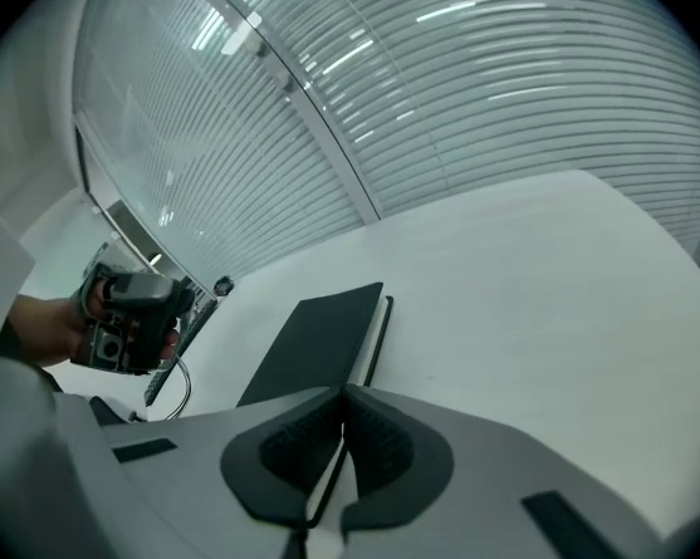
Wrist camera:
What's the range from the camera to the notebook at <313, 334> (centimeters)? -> 23.1 cm
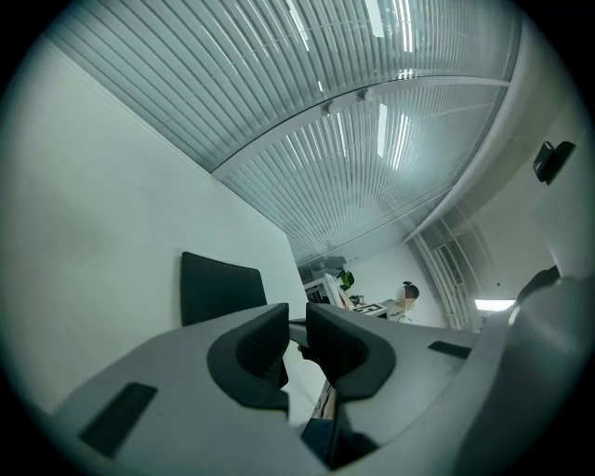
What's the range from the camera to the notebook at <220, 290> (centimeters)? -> 20.5 cm
